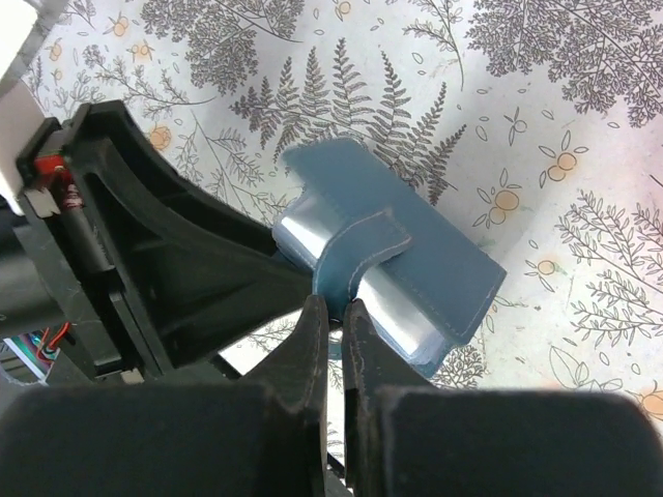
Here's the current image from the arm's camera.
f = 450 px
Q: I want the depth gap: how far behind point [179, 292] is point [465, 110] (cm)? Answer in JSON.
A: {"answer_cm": 6.7}
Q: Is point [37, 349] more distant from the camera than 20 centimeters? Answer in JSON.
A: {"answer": true}
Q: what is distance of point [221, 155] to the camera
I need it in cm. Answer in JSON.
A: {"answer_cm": 31.5}
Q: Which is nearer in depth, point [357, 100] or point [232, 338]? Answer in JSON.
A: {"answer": "point [232, 338]"}
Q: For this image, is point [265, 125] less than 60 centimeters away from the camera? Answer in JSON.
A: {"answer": true}
